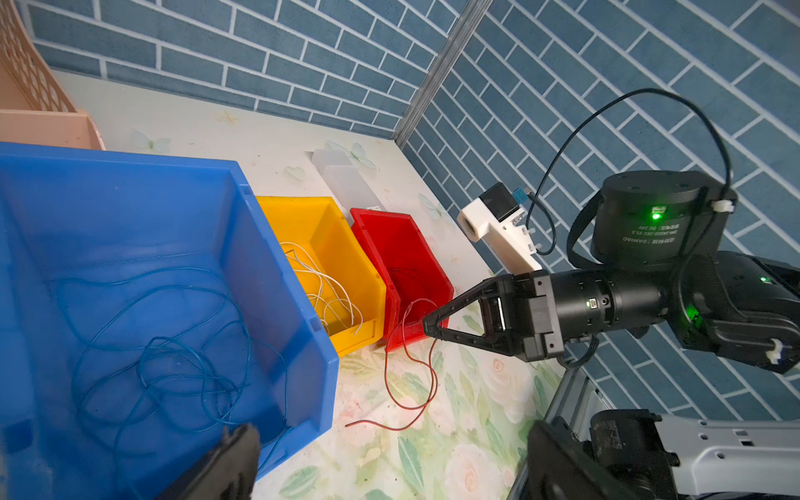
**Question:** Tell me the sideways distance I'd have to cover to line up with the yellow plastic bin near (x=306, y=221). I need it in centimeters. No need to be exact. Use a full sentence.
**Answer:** To line the gripper up with the yellow plastic bin near (x=306, y=221), it needs to move 11 centimeters to the left.

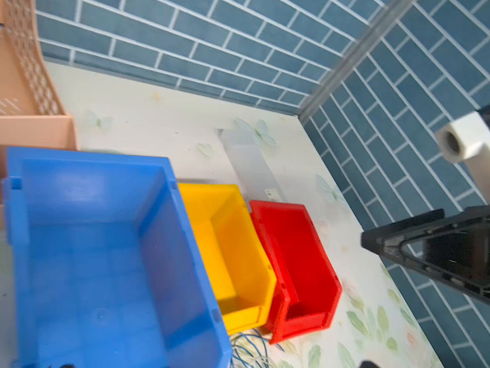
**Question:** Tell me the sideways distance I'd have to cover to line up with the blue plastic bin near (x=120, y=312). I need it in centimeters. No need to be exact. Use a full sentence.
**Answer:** To line the gripper up with the blue plastic bin near (x=120, y=312), it needs to move 11 centimeters to the left.

